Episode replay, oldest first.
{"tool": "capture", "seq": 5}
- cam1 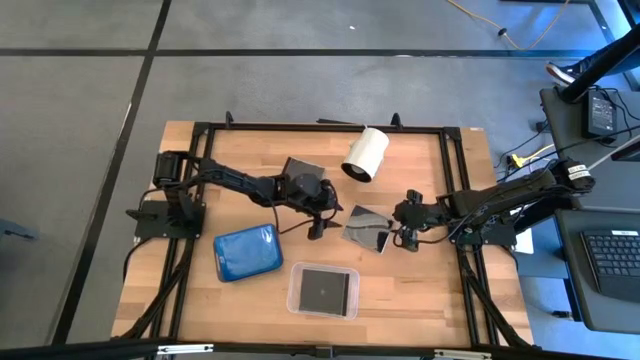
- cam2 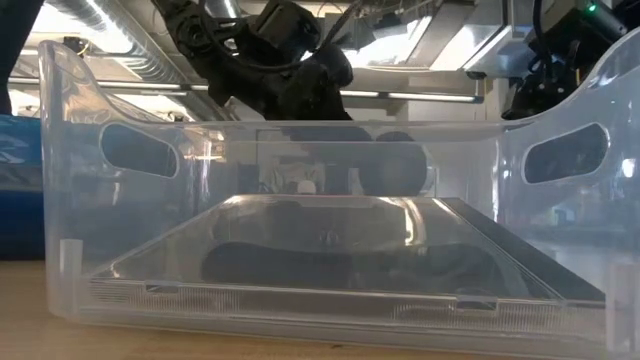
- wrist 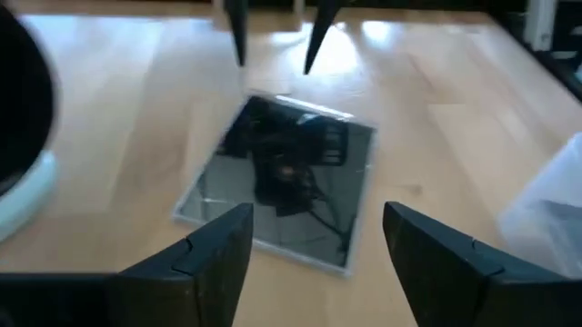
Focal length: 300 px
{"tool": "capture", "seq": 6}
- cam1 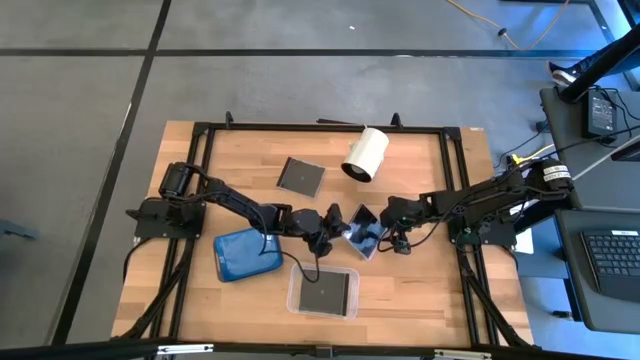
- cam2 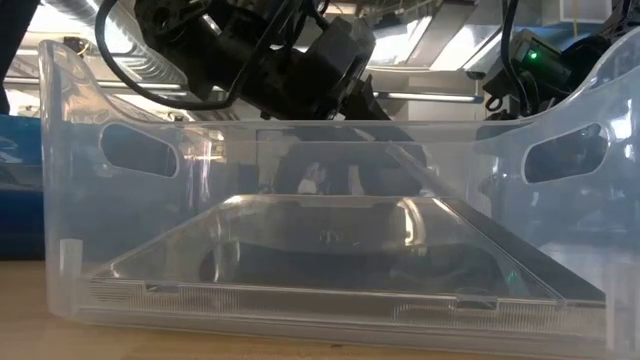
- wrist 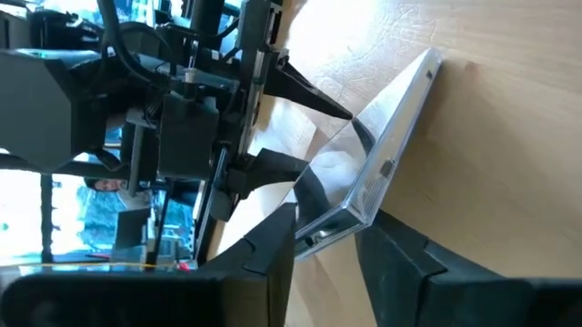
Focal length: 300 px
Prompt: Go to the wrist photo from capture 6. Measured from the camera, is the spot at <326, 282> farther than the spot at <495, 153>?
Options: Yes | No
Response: Yes

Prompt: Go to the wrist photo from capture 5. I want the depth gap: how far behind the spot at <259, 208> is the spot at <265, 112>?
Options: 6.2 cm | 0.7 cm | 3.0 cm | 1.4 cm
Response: 6.2 cm

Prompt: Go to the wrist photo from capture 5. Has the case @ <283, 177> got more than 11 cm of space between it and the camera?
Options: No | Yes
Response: Yes

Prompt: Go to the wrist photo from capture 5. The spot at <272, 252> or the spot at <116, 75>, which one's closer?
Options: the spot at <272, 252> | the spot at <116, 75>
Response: the spot at <272, 252>

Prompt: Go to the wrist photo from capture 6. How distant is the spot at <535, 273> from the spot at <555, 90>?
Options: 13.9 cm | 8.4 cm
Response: 8.4 cm

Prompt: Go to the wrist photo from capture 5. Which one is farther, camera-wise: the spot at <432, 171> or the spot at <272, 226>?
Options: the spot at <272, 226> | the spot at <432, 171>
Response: the spot at <432, 171>

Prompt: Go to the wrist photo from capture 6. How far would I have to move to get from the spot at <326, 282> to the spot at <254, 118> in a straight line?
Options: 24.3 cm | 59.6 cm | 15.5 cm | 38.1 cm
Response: 15.5 cm

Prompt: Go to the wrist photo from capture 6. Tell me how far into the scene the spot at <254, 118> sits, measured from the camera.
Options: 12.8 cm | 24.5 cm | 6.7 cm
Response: 24.5 cm

